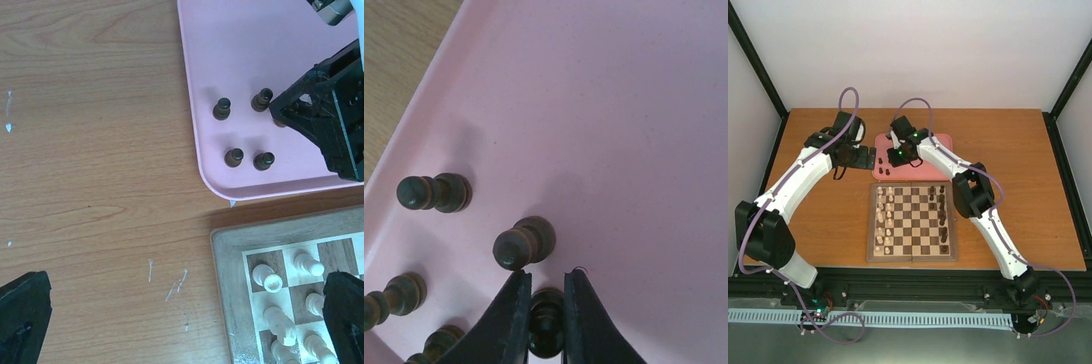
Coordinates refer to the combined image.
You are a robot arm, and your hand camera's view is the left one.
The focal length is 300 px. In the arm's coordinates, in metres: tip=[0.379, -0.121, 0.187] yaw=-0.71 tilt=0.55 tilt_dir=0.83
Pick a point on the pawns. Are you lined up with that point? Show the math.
Pawns: at (223, 109)
Where the gripper would land: (183, 243)
Offset right in the picture ≈ 0.034 m
Offset up in the picture ≈ 0.115 m
Picture right, in the arm's axes = (cos(yaw), sin(yaw)) = (cos(-0.71), sin(-0.71)) = (0.758, -0.652)
Picture up, in the arm's axes = (-sin(yaw), cos(yaw)) = (0.652, 0.758)
Move = offset right * picture right + offset up * picture up = 0.034 * (0.758, -0.652) + 0.115 * (0.652, 0.758) = (0.101, 0.065) m
Goal = tip + move = (0.379, -0.121) + (0.101, 0.065) = (0.480, -0.056) m
Distance to move = sqrt(0.101^2 + 0.065^2) = 0.120 m
Lined up (within 0.02 m)? 0.120 >= 0.02, so no
